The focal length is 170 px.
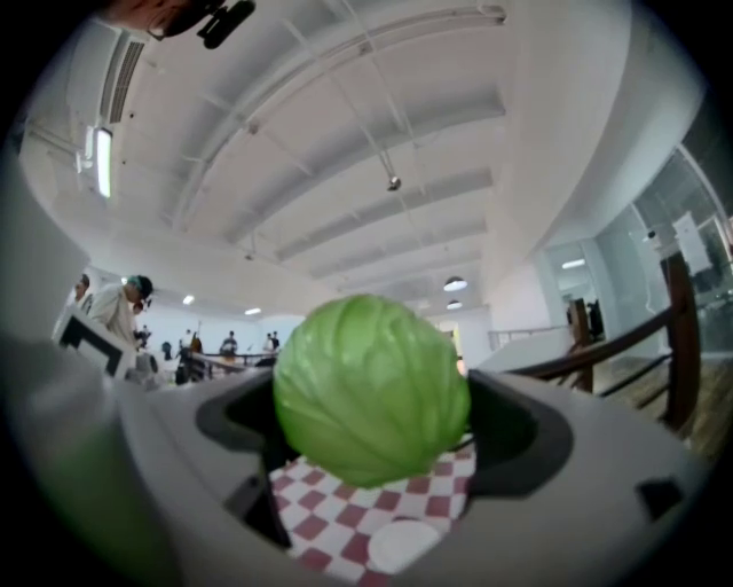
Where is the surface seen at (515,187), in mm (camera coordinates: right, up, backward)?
(2200, 1544, -1905)

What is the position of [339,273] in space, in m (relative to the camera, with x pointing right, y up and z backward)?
(-1.006, 0.529, -5.555)

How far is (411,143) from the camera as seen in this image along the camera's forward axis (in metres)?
1.782

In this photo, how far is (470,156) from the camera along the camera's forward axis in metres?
2.153

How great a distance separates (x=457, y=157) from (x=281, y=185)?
293.0 centimetres

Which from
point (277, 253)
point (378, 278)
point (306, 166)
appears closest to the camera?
point (306, 166)

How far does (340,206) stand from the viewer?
10.592 ft

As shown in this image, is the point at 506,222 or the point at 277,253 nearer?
the point at 506,222

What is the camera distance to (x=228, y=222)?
9.527 feet

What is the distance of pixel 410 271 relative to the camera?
5903mm

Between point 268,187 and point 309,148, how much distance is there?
1.021 metres

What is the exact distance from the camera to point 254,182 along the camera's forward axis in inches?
87.69

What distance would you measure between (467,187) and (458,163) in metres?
0.577

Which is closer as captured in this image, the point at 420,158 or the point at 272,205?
the point at 420,158

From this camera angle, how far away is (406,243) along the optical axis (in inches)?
182.56

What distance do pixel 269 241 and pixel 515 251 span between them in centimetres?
549.8

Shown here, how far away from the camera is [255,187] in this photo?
231.9 centimetres

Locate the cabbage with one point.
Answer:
[369, 391]
